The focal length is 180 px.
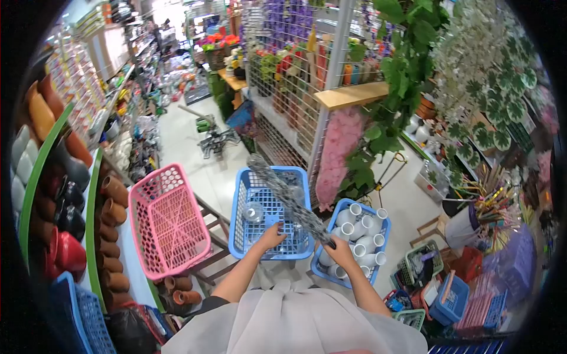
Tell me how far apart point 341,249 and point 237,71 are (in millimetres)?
1802

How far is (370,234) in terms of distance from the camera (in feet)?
2.697

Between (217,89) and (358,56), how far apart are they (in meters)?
2.229

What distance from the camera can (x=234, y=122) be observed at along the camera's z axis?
1.401 metres

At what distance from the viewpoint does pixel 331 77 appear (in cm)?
51.3

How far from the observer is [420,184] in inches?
65.19

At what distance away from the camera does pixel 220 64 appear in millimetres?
1589

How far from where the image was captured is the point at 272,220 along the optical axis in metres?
0.804

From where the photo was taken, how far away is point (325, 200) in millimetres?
971

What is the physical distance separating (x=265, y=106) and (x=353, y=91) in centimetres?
79.6

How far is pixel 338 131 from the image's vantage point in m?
0.666

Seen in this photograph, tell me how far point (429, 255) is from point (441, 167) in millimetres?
1239

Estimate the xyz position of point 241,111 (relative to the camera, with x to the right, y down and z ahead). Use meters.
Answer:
(-0.370, -0.513, 1.365)

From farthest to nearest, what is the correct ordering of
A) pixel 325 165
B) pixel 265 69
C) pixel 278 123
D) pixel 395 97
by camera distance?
1. pixel 278 123
2. pixel 265 69
3. pixel 325 165
4. pixel 395 97

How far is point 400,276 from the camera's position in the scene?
111.5 centimetres

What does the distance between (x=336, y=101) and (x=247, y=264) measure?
53.6 centimetres

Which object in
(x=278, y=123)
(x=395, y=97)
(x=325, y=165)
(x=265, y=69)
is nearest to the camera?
(x=395, y=97)

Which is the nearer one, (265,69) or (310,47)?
(310,47)

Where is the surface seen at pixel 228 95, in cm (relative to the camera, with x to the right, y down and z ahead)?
(-71.6, -96.8, 195.2)

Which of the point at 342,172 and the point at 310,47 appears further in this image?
the point at 342,172

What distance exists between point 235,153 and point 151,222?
141.2 cm

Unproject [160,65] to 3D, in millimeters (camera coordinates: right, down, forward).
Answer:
(-3049, -2632, 2907)
